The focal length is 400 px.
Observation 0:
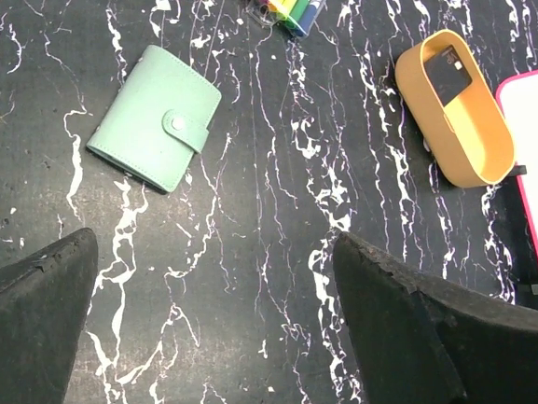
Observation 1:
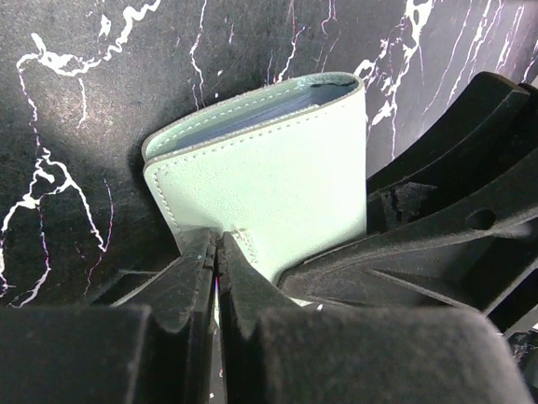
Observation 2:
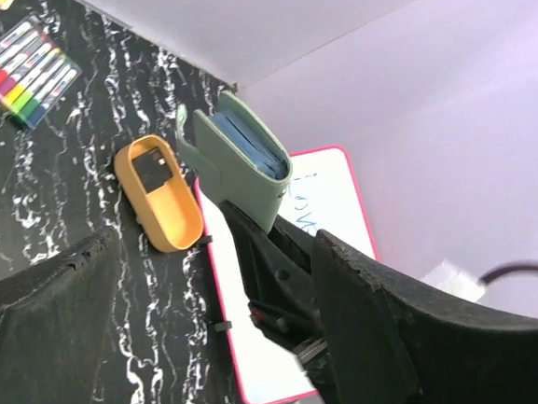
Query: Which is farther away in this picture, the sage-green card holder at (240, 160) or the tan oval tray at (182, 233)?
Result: tan oval tray
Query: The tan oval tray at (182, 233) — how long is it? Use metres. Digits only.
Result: 0.196
